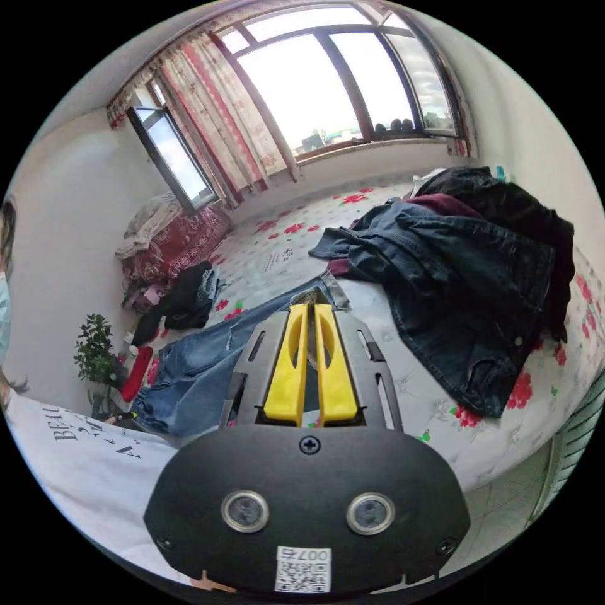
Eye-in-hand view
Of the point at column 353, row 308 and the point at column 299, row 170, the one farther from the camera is the point at column 299, row 170.
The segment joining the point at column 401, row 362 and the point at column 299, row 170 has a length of one hundred fifty-four centimetres.
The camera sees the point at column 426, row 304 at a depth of thirty-seven centimetres.
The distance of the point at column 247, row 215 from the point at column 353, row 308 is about one hundred fifty-three centimetres.
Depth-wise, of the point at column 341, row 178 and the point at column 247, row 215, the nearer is the point at column 341, row 178.
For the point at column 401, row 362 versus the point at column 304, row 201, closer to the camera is the point at column 401, row 362.
